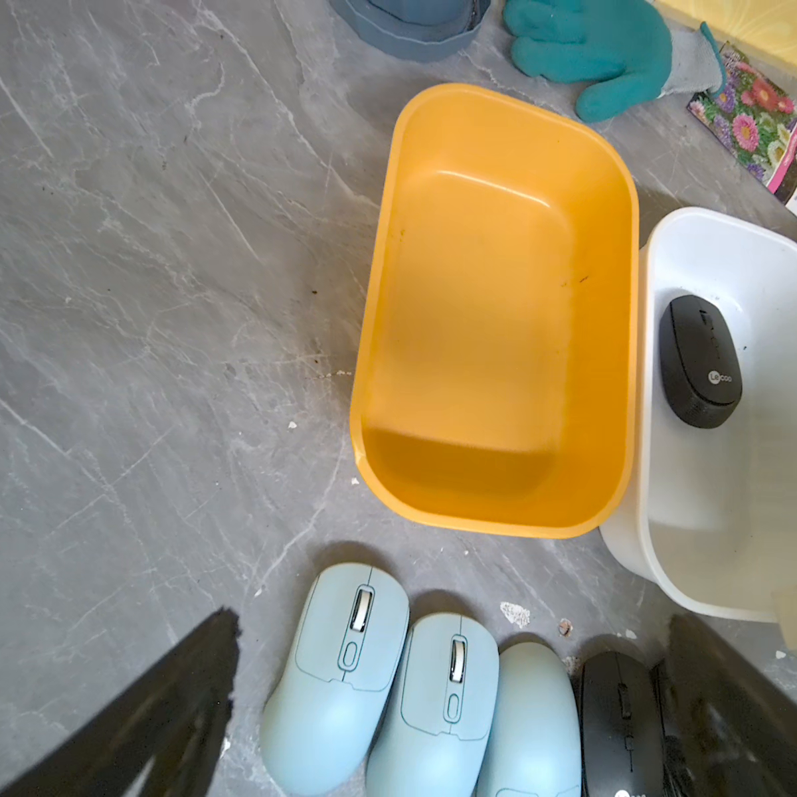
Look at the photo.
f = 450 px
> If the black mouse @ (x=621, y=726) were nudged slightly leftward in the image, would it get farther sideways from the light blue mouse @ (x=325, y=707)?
no
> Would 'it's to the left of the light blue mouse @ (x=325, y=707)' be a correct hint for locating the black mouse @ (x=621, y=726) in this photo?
no
